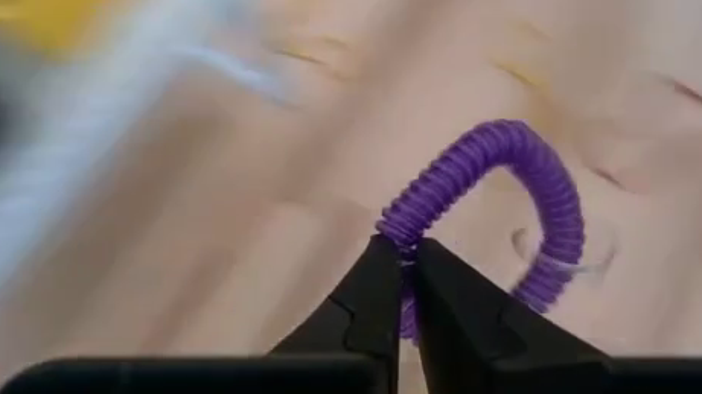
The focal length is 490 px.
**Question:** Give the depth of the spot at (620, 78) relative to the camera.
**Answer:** 35.6 cm

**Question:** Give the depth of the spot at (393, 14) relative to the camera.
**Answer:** 39.8 cm

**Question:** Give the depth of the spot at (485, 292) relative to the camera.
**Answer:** 7.7 cm

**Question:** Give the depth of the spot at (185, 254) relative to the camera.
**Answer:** 35.7 cm

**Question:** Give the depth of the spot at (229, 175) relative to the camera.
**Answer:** 37.2 cm

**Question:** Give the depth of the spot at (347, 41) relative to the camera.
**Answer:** 39.5 cm

